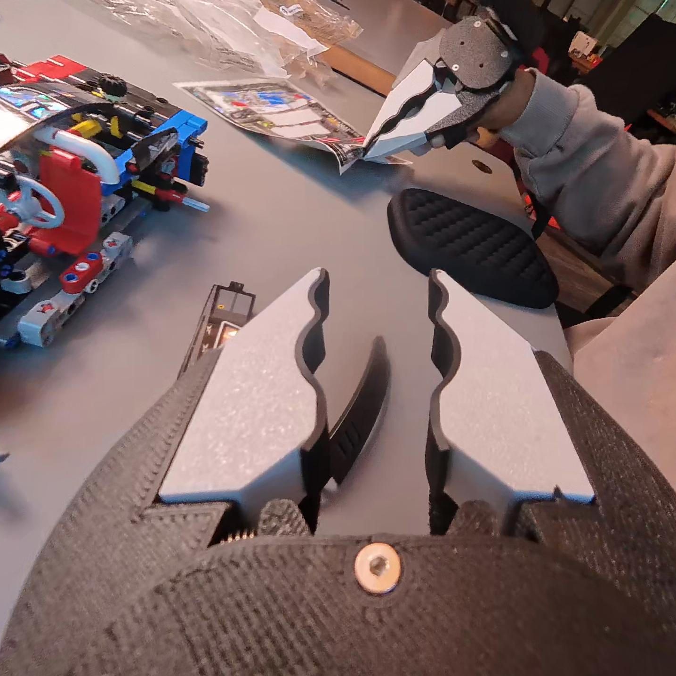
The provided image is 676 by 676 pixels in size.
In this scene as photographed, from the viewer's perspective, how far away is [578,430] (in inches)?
2.78

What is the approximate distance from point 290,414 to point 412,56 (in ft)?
1.279

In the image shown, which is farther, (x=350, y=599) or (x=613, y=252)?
(x=613, y=252)

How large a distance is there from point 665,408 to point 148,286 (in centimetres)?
30.7

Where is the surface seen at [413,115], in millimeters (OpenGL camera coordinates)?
(76, 223, -353)

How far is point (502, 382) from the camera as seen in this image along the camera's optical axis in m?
0.082

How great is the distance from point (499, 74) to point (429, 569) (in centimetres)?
38.2

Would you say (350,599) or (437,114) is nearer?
(350,599)

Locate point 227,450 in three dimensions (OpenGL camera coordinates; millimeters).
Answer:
(-20, -20, -74)

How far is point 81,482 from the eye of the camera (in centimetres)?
16.0

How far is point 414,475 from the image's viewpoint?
0.204m

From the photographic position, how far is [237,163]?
0.321 m

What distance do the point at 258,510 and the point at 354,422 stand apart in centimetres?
12.7

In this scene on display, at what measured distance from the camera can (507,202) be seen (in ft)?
1.589

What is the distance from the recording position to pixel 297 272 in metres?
0.267

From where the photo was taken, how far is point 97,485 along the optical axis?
0.233ft

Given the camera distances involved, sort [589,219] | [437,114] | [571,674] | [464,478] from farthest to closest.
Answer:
[589,219] → [437,114] → [464,478] → [571,674]
